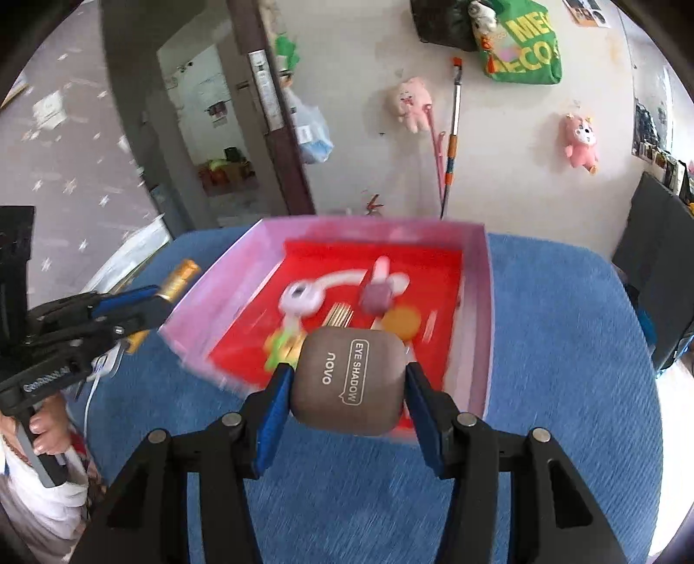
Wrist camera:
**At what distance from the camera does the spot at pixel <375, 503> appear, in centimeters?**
15.2

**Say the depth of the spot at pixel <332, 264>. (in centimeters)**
35.7

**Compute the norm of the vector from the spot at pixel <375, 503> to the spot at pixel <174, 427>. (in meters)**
0.222

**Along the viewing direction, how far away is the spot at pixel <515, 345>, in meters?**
0.220

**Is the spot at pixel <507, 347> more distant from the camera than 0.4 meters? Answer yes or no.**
no

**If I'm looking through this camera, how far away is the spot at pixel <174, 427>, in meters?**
0.222

